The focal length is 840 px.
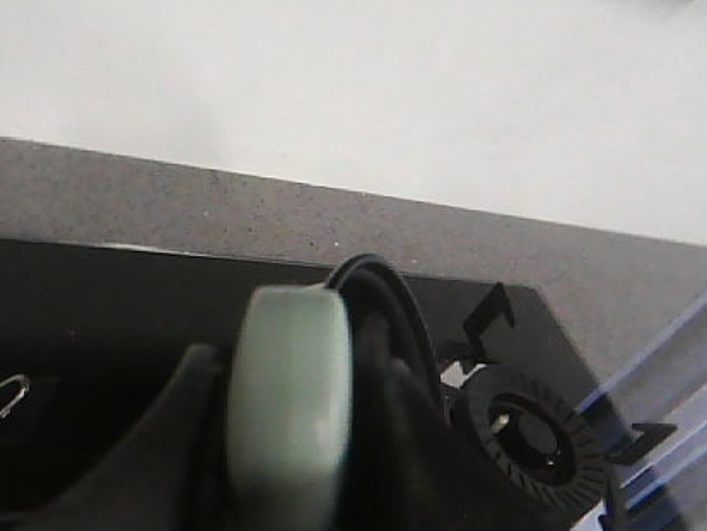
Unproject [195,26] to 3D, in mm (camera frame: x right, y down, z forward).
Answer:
(-106, -161, 552)

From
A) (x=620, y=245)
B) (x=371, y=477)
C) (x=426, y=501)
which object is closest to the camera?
(x=426, y=501)

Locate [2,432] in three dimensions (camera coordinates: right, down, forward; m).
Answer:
(-0.165, 0.078, 0.390)

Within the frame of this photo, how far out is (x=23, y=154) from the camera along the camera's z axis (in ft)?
1.843

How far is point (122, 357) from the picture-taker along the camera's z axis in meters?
0.483

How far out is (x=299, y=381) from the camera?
10.3cm

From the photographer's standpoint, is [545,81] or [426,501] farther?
[545,81]

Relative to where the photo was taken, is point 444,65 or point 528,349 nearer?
point 444,65

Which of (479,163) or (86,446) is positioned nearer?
(86,446)

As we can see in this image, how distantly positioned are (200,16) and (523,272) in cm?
40.5

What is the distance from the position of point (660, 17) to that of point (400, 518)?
712mm

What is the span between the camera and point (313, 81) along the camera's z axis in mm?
629

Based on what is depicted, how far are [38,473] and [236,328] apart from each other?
173mm

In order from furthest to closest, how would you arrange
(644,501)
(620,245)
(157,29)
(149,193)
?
(620,245) → (644,501) → (149,193) → (157,29)

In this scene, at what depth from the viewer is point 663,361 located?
0.822 meters

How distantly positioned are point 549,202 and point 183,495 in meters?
0.833

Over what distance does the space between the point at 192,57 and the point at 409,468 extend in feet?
1.715

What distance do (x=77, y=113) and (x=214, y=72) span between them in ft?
0.329

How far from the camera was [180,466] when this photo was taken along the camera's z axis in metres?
0.086

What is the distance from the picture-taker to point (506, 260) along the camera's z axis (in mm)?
802

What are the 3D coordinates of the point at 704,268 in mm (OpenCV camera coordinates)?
(416, 3, 1031)

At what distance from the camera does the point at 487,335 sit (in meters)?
0.646

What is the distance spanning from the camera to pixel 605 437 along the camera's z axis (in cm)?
67.9
